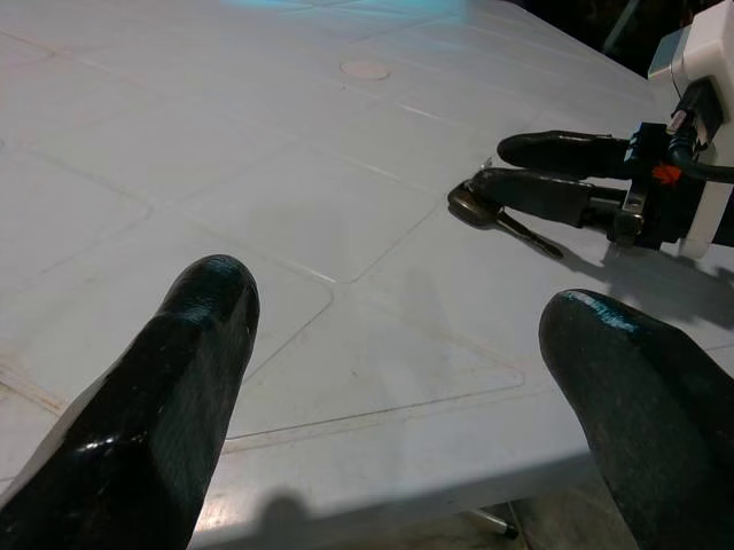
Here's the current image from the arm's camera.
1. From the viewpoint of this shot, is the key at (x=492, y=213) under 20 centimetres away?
No
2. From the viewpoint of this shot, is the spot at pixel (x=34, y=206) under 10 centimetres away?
No
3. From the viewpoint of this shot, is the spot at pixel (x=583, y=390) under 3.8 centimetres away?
No
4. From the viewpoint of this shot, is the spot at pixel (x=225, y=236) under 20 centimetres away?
No
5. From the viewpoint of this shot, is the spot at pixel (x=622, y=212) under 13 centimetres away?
No
